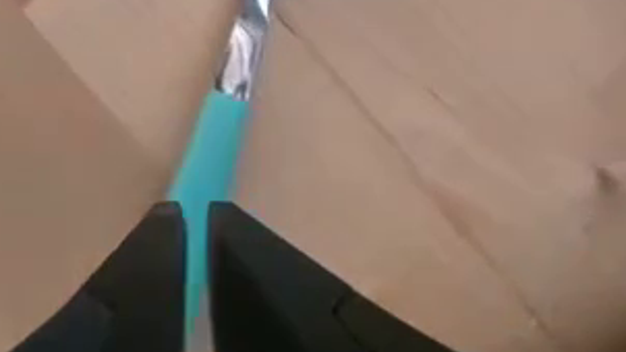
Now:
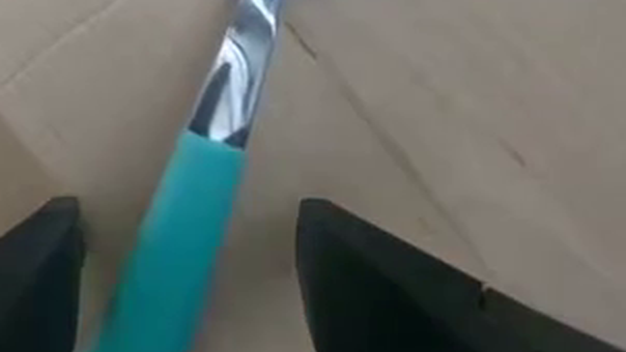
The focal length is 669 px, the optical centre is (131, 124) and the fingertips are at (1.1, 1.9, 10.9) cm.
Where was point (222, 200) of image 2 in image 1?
[235, 130]
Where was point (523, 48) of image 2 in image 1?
[439, 21]
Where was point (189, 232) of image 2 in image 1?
[215, 151]
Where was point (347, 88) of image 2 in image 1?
[318, 53]
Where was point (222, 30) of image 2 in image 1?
[233, 19]
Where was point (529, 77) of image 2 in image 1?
[443, 40]
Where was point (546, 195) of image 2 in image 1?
[456, 120]
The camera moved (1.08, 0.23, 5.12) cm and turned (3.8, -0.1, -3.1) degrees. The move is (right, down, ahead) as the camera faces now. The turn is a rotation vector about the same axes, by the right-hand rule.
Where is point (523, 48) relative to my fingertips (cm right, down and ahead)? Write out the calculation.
Match in image 1: (439, 21)
Lens distortion: small
Corrected for the turn = (439, 21) rotated by (-3.8, 0.1, 3.1) degrees = (442, 83)
Disparity in x = 442 - 523 = -81 px
Pixels from centre = 442 - 131 = 311 px
Depth = (focal length * move right - pixels from centre * move ahead) / disparity = (669 * 1.08 - 311 * 5.12) / (-81) = (722.52 - 1592.32) / (-81) = -869.8 / (-81) = 10.7 cm
Right of the camera = (x - centre x) * depth / focal length = (523 - 131) * 10.7 / 669 = 6.3 cm
Down from the camera = (y - centre y) * depth / focal length = (48 - 124) * 10.7 / 669 = -1.2 cm
From the fingertips = (right, down, depth) - fingertips = (6.3, -1.2, 10.7) - (1.1, 1.9, 10.9) = (5.2, -3.1, -0.2) cm
Between the fingers? no
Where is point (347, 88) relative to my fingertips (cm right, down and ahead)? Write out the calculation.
Match in image 1: (318, 53)
Lens distortion: small
Corrected for the turn = (318, 53) rotated by (-3.8, 0.1, 3.1) degrees = (321, 108)
Disparity in x = 321 - 347 = -26 px
Pixels from centre = 321 - 131 = 190 px
Depth = (focal length * move right - pixels from centre * move ahead) / disparity = (669 * 1.08 - 190 * 5.12) / (-26) = (722.52 - 972.8) / (-26) = -250.28 / (-26) = 9.6 cm
Right of the camera = (x - centre x) * depth / focal length = (347 - 131) * 9.6 / 669 = 3.1 cm
Down from the camera = (y - centre y) * depth / focal length = (88 - 124) * 9.6 / 669 = -0.5 cm
From the fingertips = (right, down, depth) - fingertips = (3.1, -0.5, 9.6) - (1.1, 1.9, 10.9) = (2.0, -2.4, -1.3) cm
Between the fingers? no
